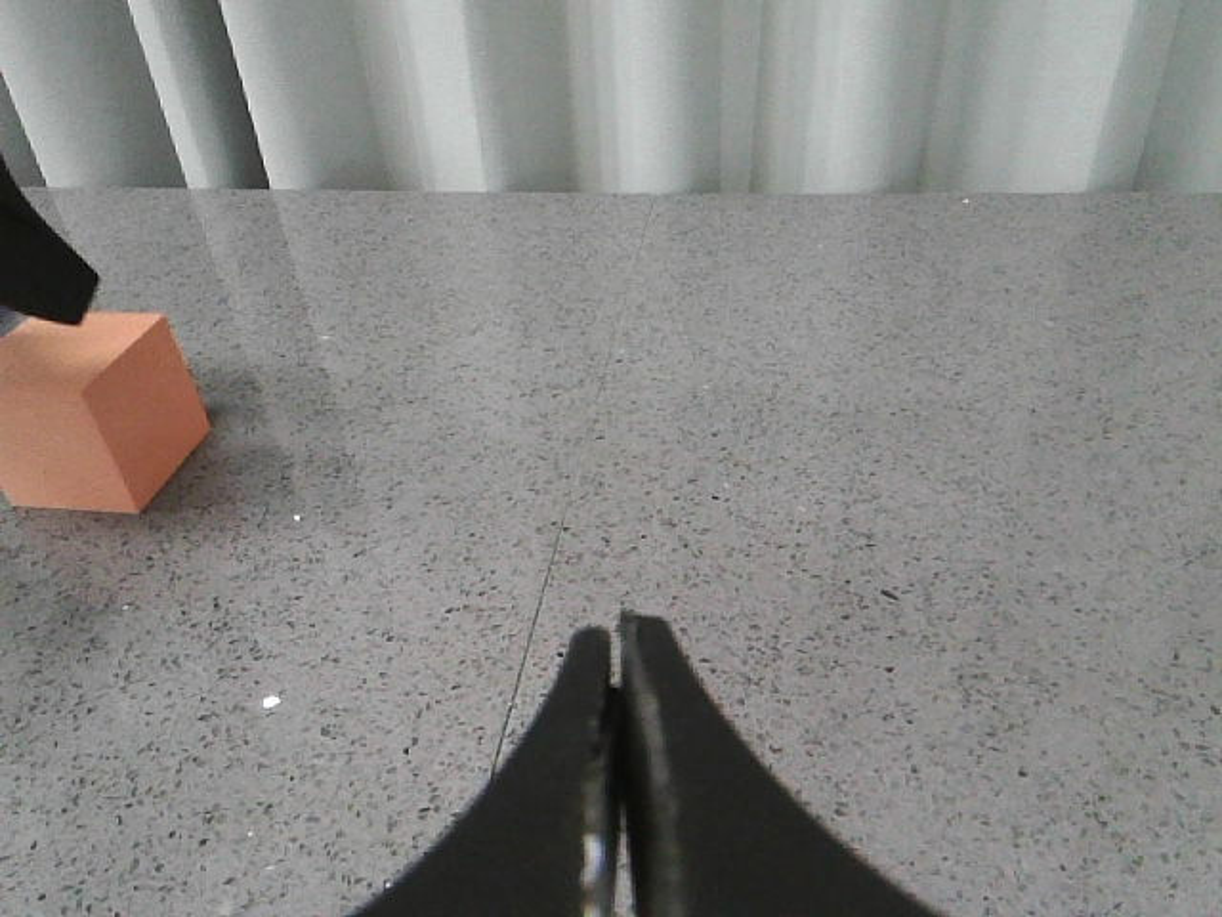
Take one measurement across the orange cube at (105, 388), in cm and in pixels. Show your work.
Real span ≈ 8.3 cm
Edge pixels: (105, 312), (105, 511)
Apparent span = 511 - 312 = 199 px
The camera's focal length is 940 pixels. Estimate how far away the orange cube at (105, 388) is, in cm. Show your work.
Depth = focal length * real span / apparent span = 940 * 8.3 / 199 = 39.2 cm
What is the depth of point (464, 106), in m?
0.618
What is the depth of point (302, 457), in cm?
41.7
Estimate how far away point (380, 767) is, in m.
0.288
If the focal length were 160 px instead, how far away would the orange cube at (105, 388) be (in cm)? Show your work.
Depth = focal length * real span / apparent span = 160 * 8.3 / 199 = 6.7 cm
